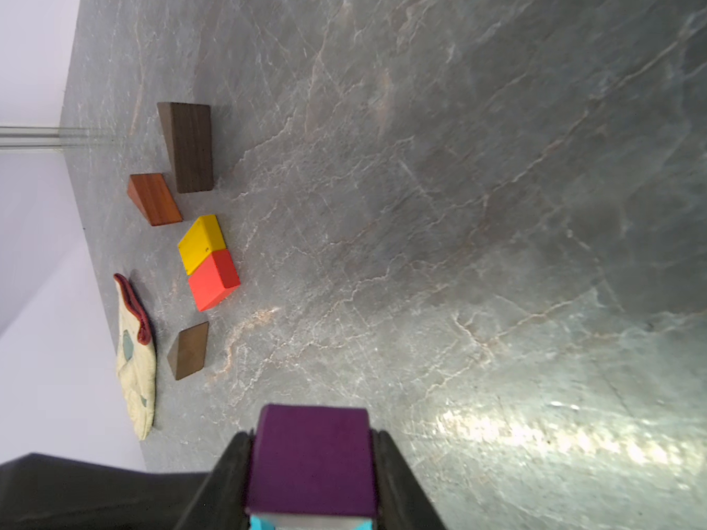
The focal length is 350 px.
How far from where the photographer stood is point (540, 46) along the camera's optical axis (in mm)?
119

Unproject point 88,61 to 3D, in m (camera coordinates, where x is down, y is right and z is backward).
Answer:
(-0.242, -0.339, -0.399)

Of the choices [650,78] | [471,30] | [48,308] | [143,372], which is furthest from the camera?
[48,308]

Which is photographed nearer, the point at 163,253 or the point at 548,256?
the point at 548,256

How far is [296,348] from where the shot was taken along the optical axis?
23.4cm

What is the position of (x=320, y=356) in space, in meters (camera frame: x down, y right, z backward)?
(0.053, -0.022, -0.220)

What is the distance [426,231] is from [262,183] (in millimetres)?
116

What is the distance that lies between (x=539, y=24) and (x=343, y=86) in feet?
0.264

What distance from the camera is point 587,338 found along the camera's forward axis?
12.9cm

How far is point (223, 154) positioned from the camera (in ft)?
0.800

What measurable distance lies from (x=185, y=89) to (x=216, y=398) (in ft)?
0.876

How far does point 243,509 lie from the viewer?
78 mm

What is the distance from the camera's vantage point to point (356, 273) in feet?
0.613

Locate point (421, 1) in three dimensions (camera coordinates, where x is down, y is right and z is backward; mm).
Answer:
(-94, 25, -138)

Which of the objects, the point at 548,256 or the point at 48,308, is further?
the point at 48,308

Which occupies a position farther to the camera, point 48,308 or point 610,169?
point 48,308

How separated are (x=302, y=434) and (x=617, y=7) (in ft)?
0.453

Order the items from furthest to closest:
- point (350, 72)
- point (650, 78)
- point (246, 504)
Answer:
point (350, 72) → point (650, 78) → point (246, 504)

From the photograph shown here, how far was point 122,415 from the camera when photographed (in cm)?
63.1

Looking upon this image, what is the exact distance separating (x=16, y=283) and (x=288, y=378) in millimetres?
640

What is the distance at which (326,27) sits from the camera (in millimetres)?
167

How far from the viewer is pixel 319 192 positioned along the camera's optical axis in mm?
191

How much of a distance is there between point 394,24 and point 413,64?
18 mm
